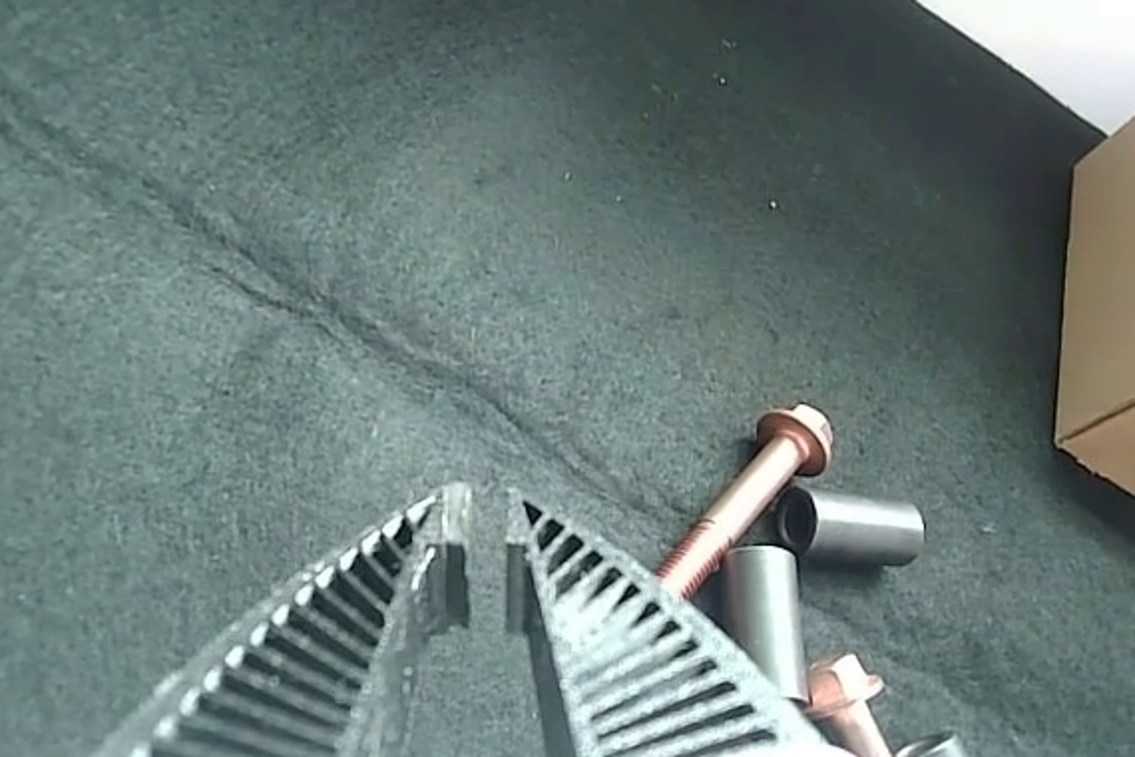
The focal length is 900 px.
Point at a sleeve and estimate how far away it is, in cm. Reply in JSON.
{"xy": [857, 526], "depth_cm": 20.8}
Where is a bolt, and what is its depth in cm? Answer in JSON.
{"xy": [743, 501], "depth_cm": 20.5}
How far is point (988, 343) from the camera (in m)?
0.28
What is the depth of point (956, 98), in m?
0.34
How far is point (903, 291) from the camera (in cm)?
27.6
